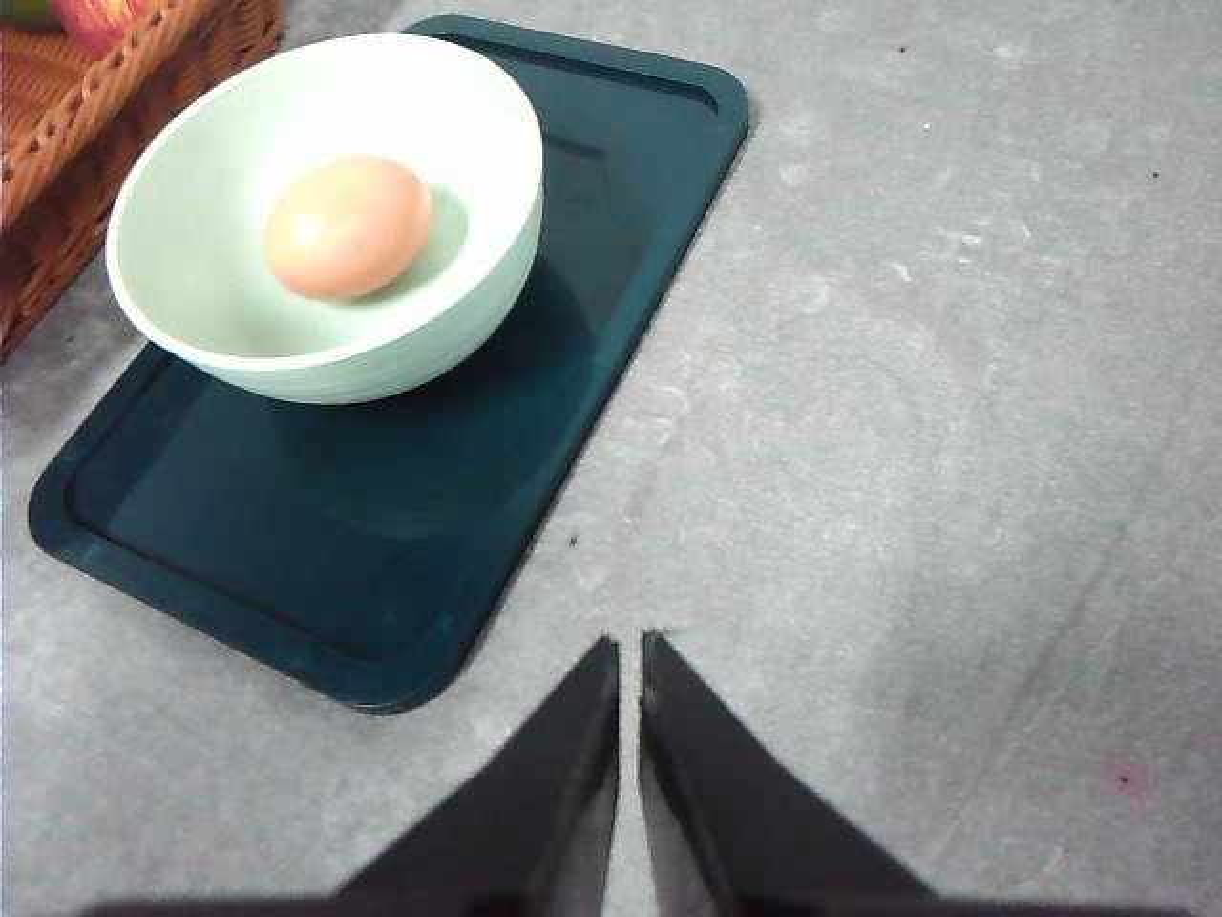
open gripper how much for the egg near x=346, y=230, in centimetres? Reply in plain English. The width of the egg near x=346, y=230 is 5.3 cm.
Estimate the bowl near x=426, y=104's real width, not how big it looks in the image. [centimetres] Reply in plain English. The bowl near x=426, y=104 has a width of 12.8 cm.
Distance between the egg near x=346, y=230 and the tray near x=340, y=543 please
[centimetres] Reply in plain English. A string stretched from the egg near x=346, y=230 to the tray near x=340, y=543 would measure 10.0 cm.
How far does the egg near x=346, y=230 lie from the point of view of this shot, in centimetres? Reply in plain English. In this image, the depth of the egg near x=346, y=230 is roughly 27.9 cm.
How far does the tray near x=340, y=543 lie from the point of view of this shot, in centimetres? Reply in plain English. Measured from the camera, the tray near x=340, y=543 is 27.0 cm away.
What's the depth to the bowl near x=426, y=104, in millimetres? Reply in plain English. The depth of the bowl near x=426, y=104 is 296 mm.
